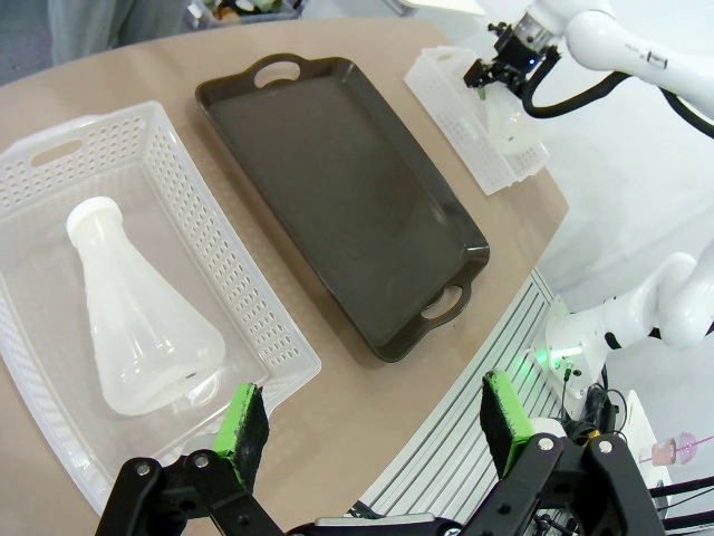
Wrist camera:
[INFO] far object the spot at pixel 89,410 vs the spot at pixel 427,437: spot at pixel 427,437
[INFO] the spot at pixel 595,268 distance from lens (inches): 56.7
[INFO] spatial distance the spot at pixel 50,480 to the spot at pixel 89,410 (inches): 2.9
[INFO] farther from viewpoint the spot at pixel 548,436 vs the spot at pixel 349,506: spot at pixel 349,506
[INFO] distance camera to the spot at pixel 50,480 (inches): 9.0
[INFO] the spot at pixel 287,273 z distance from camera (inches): 16.7
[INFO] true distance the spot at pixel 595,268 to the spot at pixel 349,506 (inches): 58.1
